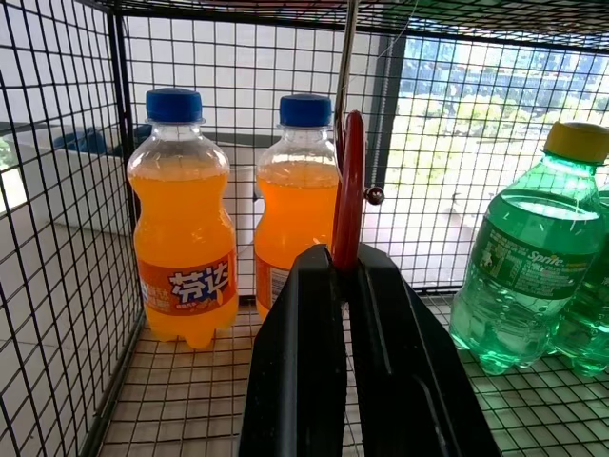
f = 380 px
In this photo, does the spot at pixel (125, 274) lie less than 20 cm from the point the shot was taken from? nope
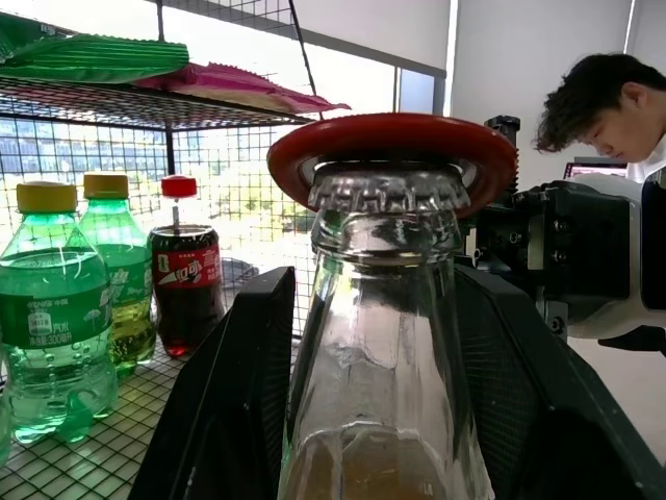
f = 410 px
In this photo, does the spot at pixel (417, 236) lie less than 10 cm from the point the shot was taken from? yep
